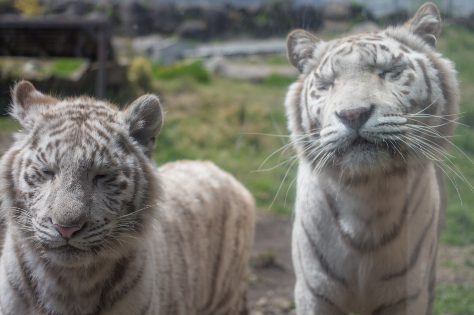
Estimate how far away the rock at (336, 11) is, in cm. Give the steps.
Opposite edges: (323, 11), (349, 11)
Actual size ≈ 15.9 cm
Size in pixels = 349 - 323 = 26 px
Focal length ≈ 500 px
Depth = focal length × actual size / size in pixels = 500 × 15.9 / 26 = 305.8 cm
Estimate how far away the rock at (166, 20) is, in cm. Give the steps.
Opposite edges: (168, 2), (168, 34)
Actual size ≈ 27.0 cm
Size in pixels = 34 - 2 = 32 px
Depth = focal length × actual size / size in pixels = 500 × 27.0 / 32 = 421.9 cm
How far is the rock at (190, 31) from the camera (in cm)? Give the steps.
Opposite edges: (176, 29), (208, 33)
Actual size ≈ 28.6 cm
Size in pixels = √((208 - 176)² + (33 - 29)²) = 32 px
Depth = focal length × actual size / size in pixels = 500 × 28.6 / 32 = 446.9 cm
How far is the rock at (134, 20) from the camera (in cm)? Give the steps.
Opposite edges: (135, 0), (135, 35)
Actual size ≈ 29.8 cm
Size in pixels = 35 - 0 = 35 px
Depth = focal length × actual size / size in pixels = 500 × 29.8 / 35 = 425.7 cm
